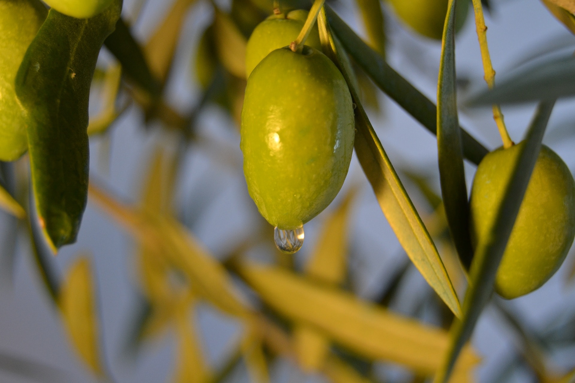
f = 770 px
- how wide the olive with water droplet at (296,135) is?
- About 1.5 cm across.
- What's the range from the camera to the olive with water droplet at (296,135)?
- Somewhere near 10.2 cm.
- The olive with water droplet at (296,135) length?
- Probably 2.5 cm.
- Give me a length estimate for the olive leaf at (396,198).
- It's about 4.6 cm long.
